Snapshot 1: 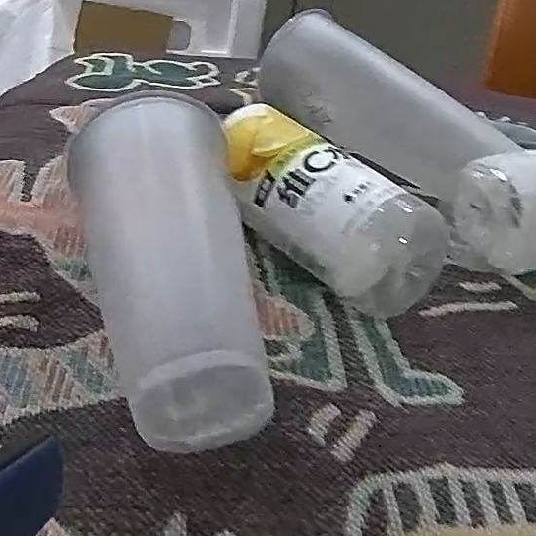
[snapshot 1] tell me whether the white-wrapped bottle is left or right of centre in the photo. right
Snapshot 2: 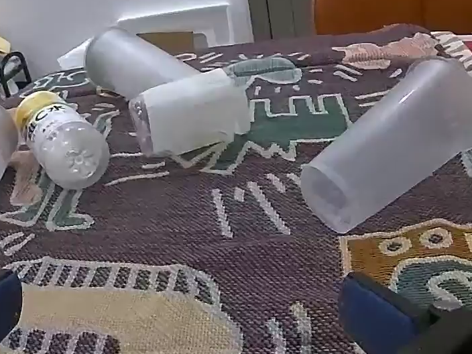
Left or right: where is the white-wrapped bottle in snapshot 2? left
